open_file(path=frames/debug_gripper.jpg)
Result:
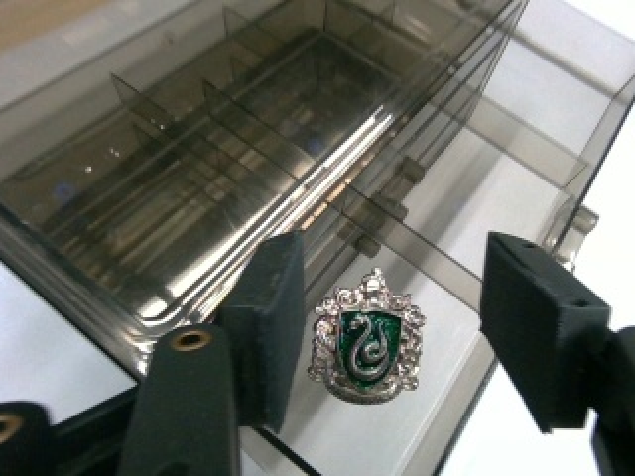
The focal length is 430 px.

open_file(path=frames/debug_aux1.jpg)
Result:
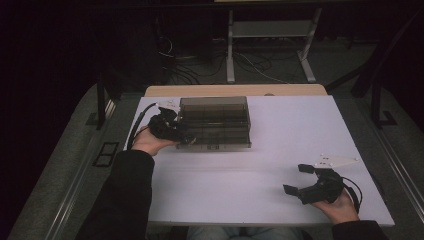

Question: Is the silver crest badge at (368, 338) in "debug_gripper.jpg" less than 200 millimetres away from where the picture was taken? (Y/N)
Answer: Y

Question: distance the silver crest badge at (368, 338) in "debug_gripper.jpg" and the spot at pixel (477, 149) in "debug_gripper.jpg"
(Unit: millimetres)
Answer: Somewhere around 198 millimetres.

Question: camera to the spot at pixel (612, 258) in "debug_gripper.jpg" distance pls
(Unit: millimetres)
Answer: That's 244 millimetres.

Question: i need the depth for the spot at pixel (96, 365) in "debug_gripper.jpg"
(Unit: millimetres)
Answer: About 200 millimetres.

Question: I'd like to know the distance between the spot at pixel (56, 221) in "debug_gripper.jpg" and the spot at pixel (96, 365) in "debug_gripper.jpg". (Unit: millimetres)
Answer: Roughly 79 millimetres.

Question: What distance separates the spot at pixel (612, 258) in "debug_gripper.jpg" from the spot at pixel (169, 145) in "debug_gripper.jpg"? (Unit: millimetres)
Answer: Estimated: 269 millimetres.

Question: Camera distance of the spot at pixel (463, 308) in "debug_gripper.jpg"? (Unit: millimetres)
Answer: Roughly 223 millimetres.

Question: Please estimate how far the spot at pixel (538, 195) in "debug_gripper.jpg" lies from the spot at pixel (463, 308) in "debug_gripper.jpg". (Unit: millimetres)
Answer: roughly 97 millimetres

